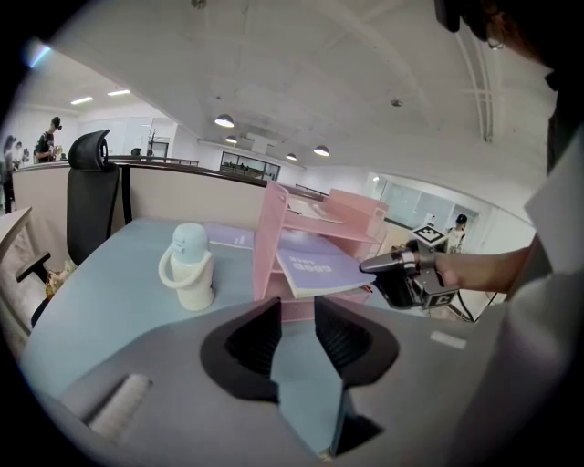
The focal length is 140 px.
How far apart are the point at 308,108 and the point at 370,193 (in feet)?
11.644

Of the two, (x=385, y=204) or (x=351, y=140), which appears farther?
(x=351, y=140)

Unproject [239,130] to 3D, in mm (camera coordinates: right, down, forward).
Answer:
(-2381, -4356, 4907)

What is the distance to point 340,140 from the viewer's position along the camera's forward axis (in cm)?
455.7

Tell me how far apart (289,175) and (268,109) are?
3.105 m

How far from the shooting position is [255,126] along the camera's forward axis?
4.478 meters

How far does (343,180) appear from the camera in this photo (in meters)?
5.113

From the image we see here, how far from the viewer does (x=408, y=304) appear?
20.4 centimetres

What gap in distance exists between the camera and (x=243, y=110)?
11.643ft

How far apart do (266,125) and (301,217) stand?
19.398ft

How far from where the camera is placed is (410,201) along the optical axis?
395.4 centimetres

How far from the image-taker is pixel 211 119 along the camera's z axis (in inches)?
150.72

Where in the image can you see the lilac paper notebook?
(319,269)

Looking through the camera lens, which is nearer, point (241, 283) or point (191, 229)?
point (191, 229)

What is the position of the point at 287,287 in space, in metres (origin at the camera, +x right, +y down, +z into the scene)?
(-0.016, 0.130, 0.303)

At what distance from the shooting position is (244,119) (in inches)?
161.57

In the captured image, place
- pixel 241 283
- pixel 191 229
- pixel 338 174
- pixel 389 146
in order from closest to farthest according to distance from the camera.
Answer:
pixel 191 229, pixel 241 283, pixel 389 146, pixel 338 174

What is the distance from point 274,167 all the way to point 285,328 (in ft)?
21.892
